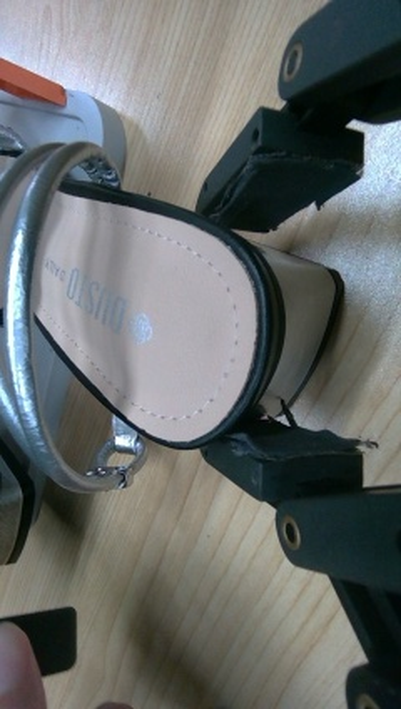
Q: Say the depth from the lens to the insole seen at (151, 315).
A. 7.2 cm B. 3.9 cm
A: A
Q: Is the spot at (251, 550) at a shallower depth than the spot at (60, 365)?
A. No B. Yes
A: B
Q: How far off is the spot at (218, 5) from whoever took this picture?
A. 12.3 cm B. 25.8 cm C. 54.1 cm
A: A
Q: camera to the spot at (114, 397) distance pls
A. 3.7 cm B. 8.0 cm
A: B
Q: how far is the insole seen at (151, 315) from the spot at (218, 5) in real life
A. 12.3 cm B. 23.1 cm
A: A
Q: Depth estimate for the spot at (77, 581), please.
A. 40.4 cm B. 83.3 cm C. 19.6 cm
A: C
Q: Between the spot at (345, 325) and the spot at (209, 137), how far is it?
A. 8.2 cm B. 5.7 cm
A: A
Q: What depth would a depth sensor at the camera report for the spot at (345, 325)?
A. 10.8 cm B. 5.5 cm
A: A
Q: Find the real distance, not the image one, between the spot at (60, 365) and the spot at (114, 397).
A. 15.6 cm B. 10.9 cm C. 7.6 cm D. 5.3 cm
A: B
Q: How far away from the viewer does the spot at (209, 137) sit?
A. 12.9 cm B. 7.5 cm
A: A
